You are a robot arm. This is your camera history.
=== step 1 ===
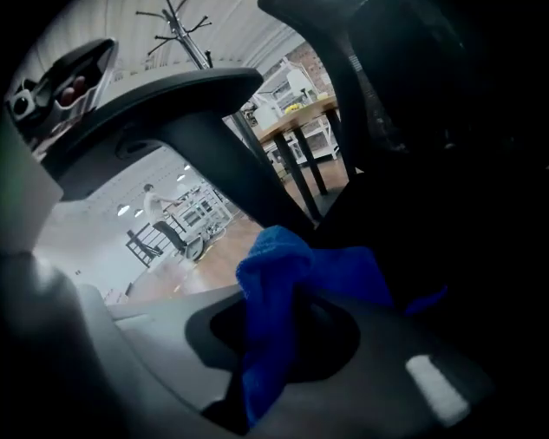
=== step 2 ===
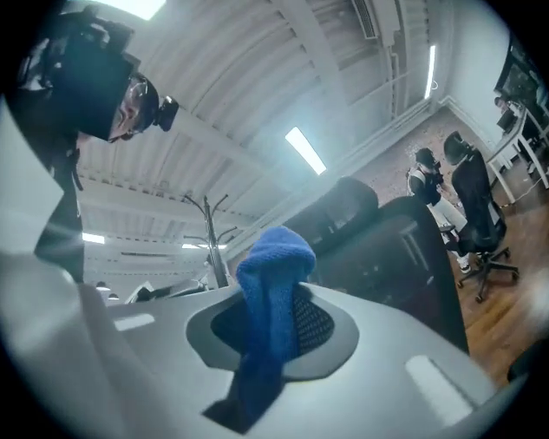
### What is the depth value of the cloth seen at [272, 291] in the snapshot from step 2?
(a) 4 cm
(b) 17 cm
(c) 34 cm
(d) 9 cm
(d) 9 cm

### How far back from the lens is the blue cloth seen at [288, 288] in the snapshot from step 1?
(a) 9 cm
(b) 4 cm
(a) 9 cm

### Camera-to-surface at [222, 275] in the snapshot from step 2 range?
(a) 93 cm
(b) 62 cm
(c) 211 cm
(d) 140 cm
(b) 62 cm

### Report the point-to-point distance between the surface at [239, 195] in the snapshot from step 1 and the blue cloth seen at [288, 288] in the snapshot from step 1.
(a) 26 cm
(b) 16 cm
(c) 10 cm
(c) 10 cm

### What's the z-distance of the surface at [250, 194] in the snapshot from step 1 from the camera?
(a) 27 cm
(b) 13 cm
(b) 13 cm

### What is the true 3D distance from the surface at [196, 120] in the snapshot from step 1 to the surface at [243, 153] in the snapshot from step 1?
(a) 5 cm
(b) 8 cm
(a) 5 cm

